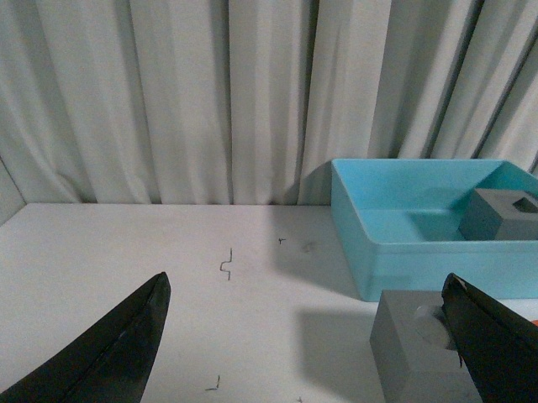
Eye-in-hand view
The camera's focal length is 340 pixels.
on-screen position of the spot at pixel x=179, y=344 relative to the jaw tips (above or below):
below
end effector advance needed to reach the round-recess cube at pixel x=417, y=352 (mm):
103
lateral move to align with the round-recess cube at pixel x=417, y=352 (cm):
right: 12
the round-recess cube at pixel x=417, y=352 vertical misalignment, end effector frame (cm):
down: 18
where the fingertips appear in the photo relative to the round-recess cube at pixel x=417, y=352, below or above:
above
